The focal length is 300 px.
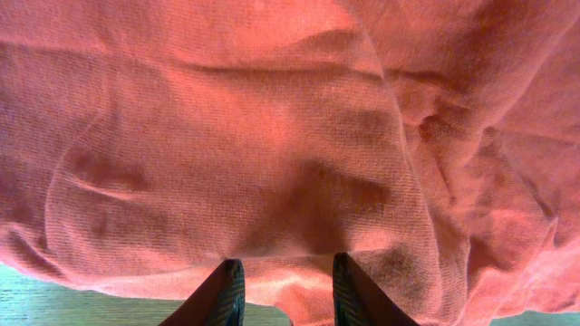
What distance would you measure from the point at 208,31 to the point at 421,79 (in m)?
0.071

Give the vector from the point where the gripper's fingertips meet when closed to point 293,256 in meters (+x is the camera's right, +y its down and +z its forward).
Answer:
(0.002, -0.002, 0.004)

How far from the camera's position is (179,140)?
0.093 metres

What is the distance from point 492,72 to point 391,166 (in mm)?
46

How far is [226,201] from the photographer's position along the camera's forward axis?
9.5 centimetres

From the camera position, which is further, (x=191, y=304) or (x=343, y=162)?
(x=343, y=162)

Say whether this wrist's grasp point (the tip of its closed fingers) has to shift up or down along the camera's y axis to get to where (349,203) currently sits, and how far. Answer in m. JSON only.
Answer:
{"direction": "up", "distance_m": 0.021}

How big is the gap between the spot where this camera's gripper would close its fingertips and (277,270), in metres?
0.012

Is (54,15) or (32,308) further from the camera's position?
(32,308)

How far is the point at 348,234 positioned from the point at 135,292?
8.2 centimetres

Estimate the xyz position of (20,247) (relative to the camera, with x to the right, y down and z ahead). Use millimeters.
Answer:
(-85, 27, 92)

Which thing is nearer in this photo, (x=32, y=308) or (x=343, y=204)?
(x=343, y=204)

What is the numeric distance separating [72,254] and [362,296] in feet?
0.295

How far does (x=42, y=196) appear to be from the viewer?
9.2 cm

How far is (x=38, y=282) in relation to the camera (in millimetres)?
118

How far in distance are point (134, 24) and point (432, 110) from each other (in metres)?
0.098

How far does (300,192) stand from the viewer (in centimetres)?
9.6

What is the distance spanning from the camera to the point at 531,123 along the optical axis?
0.116 metres

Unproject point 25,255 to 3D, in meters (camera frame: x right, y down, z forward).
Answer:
(-0.084, 0.029, 0.093)

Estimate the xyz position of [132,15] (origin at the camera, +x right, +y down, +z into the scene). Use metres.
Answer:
(-0.041, -0.039, 0.077)

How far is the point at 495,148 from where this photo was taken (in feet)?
0.378

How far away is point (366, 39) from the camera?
0.086m

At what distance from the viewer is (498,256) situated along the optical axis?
12.4 cm

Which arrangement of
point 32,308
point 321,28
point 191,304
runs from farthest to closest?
point 32,308 → point 321,28 → point 191,304

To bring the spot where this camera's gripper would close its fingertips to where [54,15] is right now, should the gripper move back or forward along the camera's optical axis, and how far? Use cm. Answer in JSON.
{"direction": "back", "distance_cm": 1.9}

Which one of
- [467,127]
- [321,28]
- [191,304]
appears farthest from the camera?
[467,127]

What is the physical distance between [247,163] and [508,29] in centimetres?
9.1
